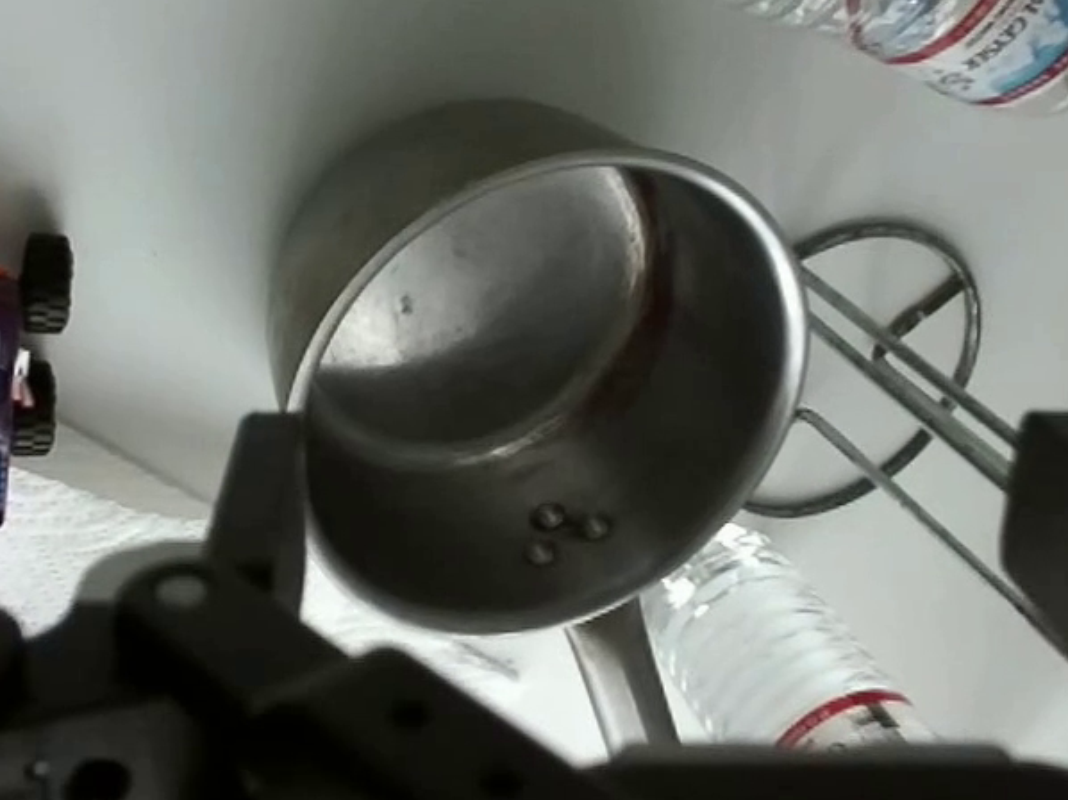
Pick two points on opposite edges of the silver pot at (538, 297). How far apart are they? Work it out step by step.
True size ~ 14.9 cm
Edges: (423, 625), (614, 134)
Size in pixels = sqrt((614 - 423)**2 + (625 - 134)**2) = 527 px
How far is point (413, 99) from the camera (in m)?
0.388
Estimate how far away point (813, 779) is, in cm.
9.3
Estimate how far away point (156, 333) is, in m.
0.398
